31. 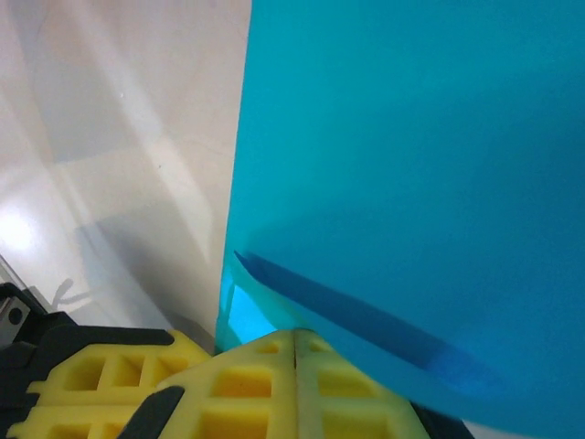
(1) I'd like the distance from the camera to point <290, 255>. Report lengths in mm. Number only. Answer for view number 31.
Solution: 83
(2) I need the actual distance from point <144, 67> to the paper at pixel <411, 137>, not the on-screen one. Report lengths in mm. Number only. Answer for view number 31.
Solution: 83
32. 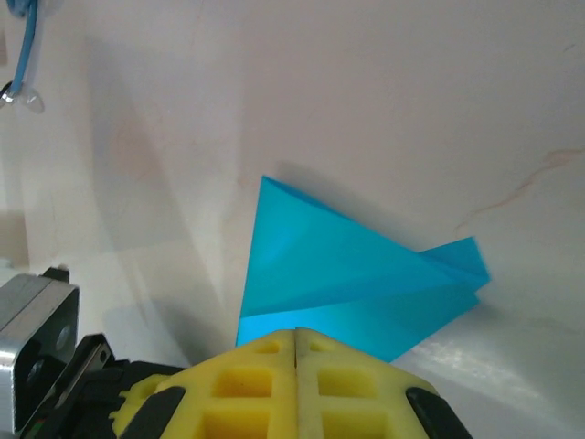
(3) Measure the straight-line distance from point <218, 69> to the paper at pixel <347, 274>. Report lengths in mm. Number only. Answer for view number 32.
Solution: 115
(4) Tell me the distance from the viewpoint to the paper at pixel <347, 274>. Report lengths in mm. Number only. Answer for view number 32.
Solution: 123
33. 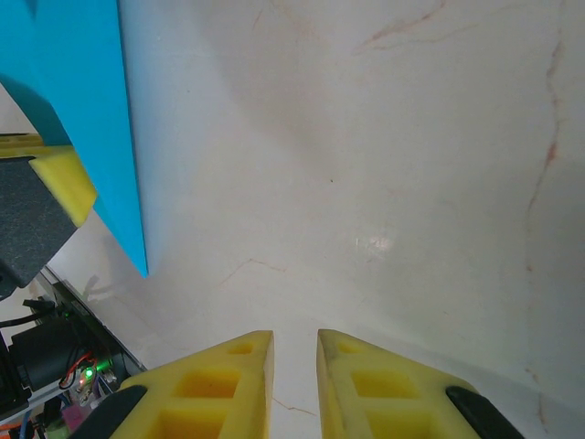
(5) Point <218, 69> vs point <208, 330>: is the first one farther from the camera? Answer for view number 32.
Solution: no
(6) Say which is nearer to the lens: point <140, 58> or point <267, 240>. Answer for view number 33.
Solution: point <267, 240>
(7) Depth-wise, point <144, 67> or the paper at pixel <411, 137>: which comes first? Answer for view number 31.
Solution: paper at pixel <411, 137>
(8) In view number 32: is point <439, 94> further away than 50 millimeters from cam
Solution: yes
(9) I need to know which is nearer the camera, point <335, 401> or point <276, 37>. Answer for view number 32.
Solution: point <335, 401>
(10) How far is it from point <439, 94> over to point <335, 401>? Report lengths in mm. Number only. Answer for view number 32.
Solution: 84
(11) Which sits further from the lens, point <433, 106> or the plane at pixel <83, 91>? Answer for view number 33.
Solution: plane at pixel <83, 91>
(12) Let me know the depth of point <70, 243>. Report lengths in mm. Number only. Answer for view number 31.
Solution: 224
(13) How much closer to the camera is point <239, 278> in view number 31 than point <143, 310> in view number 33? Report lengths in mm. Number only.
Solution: 154
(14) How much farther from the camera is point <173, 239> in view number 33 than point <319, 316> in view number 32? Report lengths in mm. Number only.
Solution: 52
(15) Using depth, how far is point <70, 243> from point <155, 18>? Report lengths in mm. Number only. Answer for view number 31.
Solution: 181
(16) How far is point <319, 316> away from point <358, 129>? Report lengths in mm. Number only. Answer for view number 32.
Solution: 68
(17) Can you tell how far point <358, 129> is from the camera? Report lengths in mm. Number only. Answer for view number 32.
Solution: 119
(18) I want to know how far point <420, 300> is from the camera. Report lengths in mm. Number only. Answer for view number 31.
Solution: 64
